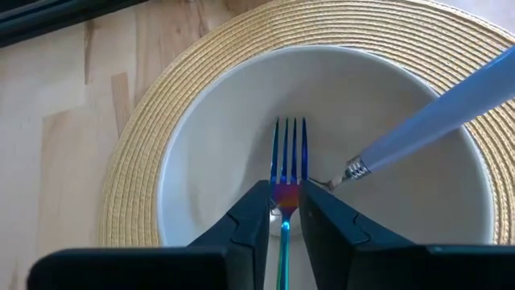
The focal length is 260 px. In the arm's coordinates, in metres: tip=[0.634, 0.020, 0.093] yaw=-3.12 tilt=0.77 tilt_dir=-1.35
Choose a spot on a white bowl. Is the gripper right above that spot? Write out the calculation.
White bowl: at (330, 84)
Spot straight below the gripper: (298, 213)
Error right in the image ≈ 0.024 m
Error up in the image ≈ 0.064 m
Image right, in the arm's axes = (cos(yaw), sin(yaw)) = (cos(-3.12), sin(-3.12)) = (-1.000, -0.022)
Image up, in the arm's axes = (-sin(yaw), cos(yaw)) = (0.022, -1.000)
Move = error right * image right + error up * image up = 0.024 * (-1.000, -0.022) + 0.064 * (0.022, -1.000) = (-0.023, -0.065) m
Goal = tip + move = (0.634, 0.020) + (-0.023, -0.065) = (0.611, -0.045) m
Length of the move = sqrt((-0.023)^2 + (-0.065)^2) = 0.069 m
Lined up (within 0.02 m)? 0.069 >= 0.02, so no
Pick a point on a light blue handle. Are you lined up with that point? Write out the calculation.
Light blue handle: at (485, 89)
Spot straight below the gripper: (298, 213)
Error right in the image ≈ 0.074 m
Error up in the image ≈ 0.029 m
Image right, in the arm's axes = (cos(yaw), sin(yaw)) = (cos(-3.12), sin(-3.12)) = (-1.000, -0.022)
Image up, in the arm's axes = (-sin(yaw), cos(yaw)) = (0.022, -1.000)
Move = error right * image right + error up * image up = 0.074 * (-1.000, -0.022) + 0.029 * (0.022, -1.000) = (-0.073, -0.031) m
Goal = tip + move = (0.634, 0.020) + (-0.073, -0.031) = (0.561, -0.011) m
Length of the move = sqrt((-0.073)^2 + (-0.031)^2) = 0.079 m
Lined up (within 0.02 m)? 0.079 >= 0.02, so no
